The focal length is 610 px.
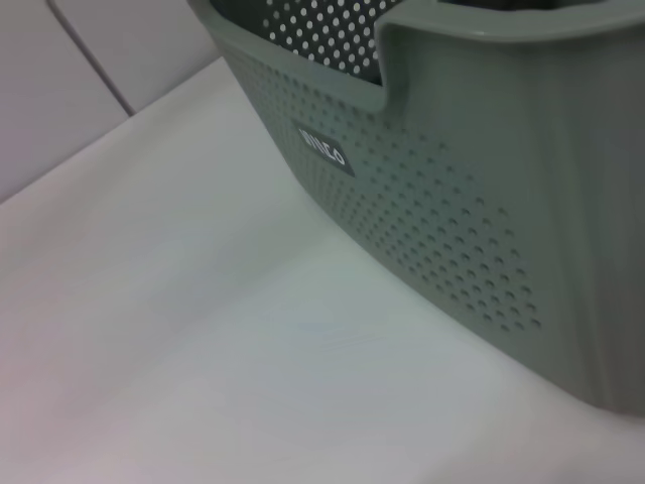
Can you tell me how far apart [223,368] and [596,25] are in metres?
0.30

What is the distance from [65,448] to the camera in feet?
1.27

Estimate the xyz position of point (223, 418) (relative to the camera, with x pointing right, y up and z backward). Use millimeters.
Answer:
(-60, -99, -349)

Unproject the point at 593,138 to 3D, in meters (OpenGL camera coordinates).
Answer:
(0.063, 0.026, -0.147)

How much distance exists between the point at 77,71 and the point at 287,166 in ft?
1.01

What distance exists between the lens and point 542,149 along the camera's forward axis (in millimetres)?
160

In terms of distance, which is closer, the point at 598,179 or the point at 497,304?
the point at 598,179

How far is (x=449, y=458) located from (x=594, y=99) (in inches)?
7.54

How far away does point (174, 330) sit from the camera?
0.42 m

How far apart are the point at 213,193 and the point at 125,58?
0.835ft

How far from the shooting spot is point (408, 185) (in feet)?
0.80

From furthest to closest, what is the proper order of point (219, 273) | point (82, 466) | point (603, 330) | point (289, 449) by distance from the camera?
point (219, 273), point (82, 466), point (289, 449), point (603, 330)

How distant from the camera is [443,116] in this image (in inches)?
7.25

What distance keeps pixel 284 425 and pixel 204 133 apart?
351mm

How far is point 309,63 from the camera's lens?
0.25 meters

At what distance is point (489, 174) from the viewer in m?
0.19

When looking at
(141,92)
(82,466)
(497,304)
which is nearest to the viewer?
(497,304)

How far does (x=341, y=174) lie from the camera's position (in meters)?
0.31

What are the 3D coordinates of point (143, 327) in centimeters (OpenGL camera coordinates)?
(-13.1, -5.8, -43.5)

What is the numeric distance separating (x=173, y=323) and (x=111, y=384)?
5.6 cm

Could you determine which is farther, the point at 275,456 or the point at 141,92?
the point at 141,92

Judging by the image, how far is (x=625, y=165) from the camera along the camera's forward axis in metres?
0.15
